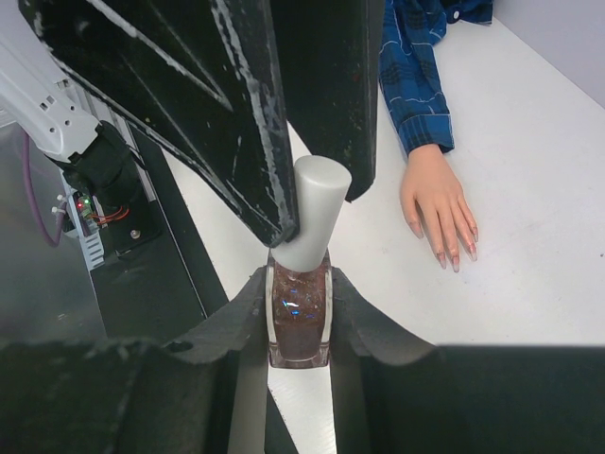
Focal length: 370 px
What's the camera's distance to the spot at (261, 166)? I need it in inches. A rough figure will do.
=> 4 inches
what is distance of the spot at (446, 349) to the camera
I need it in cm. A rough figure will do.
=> 3 centimetres
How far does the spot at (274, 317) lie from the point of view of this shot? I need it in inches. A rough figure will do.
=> 4 inches
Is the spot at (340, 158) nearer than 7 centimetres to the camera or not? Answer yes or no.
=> No
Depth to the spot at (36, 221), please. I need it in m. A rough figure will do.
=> 0.58 metres
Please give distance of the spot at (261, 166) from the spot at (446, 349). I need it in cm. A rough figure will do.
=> 7 centimetres
